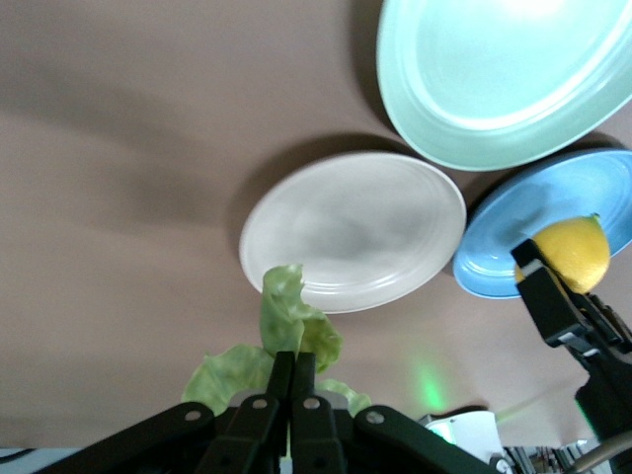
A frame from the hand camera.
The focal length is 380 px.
The lemon seen at 574,246 and the blue plate seen at 583,183 are 6.2 centimeters apart.
In reality, the lemon seen at 574,246 is 5.3 centimeters wide.
Measured from the camera, the green leaf seen at 292,326 is 15.9 centimeters away.
In this image, the depth of the lemon seen at 574,246 is roughly 31.6 centimeters.
